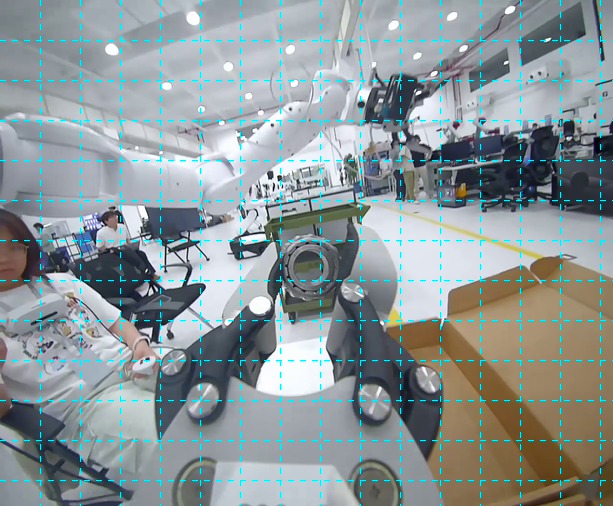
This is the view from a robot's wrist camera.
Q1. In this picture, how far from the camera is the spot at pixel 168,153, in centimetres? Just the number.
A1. 661

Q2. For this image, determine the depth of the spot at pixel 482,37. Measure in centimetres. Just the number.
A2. 472

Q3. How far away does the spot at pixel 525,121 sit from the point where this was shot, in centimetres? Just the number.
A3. 424

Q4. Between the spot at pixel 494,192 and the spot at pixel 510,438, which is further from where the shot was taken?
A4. spot at pixel 494,192

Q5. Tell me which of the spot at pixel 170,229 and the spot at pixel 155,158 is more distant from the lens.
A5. spot at pixel 170,229

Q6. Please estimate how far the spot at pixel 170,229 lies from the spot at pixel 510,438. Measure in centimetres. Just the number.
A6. 413

